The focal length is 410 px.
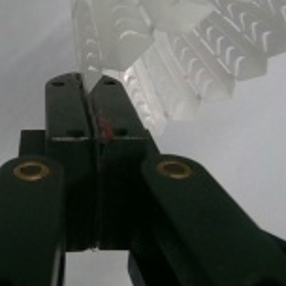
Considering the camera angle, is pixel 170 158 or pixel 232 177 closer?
pixel 170 158

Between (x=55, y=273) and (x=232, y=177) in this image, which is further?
(x=232, y=177)

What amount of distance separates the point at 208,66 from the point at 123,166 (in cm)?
5.0

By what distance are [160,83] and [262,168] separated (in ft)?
0.283

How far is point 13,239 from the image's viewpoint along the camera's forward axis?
0.061 meters

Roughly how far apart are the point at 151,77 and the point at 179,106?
0.041 ft

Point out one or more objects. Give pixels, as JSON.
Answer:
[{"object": "feather skirt", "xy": [149, 49]}]

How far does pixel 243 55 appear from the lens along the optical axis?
118 mm

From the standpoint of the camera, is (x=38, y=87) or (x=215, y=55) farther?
(x=38, y=87)

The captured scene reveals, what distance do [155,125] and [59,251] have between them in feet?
0.258

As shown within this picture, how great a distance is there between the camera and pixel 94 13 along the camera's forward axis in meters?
0.108

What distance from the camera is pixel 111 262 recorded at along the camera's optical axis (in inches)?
6.38

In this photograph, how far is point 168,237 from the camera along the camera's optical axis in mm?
71

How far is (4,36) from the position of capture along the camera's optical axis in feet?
0.519

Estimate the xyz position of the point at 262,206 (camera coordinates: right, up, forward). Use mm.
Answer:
(51, -28, 195)

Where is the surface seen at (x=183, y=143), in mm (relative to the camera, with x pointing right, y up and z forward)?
(16, 0, 184)

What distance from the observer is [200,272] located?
61mm

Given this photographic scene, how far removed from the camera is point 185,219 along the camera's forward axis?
0.230 ft
